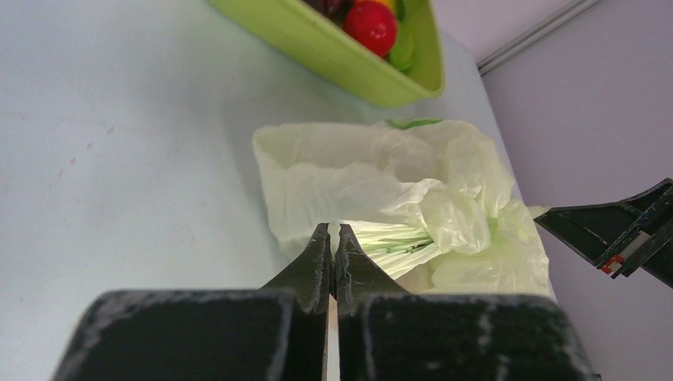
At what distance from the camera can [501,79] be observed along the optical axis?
0.855 metres

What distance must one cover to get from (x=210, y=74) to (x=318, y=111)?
12.7 centimetres

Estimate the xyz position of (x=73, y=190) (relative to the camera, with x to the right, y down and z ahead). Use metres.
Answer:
(-0.174, 0.000, 0.221)

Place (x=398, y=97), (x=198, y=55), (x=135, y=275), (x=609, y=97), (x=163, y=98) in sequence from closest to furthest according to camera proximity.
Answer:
(x=135, y=275)
(x=163, y=98)
(x=198, y=55)
(x=398, y=97)
(x=609, y=97)

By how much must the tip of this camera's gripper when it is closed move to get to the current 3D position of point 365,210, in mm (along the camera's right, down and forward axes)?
(16, -8, 39)

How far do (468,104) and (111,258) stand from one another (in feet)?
2.236

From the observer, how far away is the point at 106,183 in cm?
23.5

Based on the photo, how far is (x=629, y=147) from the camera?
0.651m

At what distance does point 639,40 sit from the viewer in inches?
25.82

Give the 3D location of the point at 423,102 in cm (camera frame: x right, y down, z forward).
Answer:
(14.4, -15.1, 58.2)

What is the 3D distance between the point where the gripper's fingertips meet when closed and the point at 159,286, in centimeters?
15.6

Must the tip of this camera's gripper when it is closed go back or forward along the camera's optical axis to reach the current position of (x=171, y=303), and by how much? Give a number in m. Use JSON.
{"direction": "back", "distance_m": 0.115}

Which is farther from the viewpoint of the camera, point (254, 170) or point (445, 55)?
point (445, 55)

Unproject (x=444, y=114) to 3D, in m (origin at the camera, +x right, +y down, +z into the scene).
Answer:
(0.190, -0.138, 0.617)

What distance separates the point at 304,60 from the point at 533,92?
2.100 ft

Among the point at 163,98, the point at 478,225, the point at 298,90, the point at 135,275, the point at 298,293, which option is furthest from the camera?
the point at 298,90

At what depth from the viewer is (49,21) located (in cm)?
24.8

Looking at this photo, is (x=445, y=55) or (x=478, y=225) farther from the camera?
(x=445, y=55)

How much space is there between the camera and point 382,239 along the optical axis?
0.188m

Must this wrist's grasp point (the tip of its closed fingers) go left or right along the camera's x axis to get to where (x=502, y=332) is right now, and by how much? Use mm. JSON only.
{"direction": "right", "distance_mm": 17}

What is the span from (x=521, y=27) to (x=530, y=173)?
340 mm

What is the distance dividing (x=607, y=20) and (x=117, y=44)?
877mm

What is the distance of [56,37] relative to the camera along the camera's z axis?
9.72 inches

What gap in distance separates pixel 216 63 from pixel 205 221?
0.160 meters

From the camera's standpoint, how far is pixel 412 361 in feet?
0.100

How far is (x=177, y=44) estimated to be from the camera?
1.019ft

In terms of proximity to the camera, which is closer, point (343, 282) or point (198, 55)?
point (343, 282)
